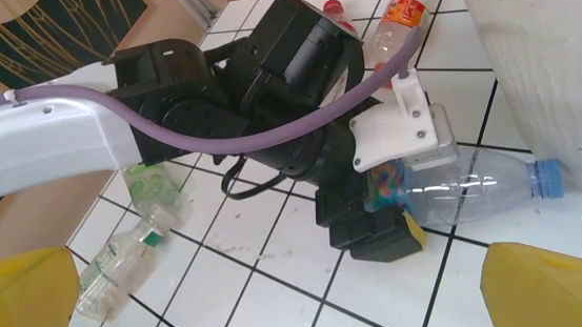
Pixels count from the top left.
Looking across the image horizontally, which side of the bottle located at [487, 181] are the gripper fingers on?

left

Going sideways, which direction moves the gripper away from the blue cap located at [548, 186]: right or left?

left

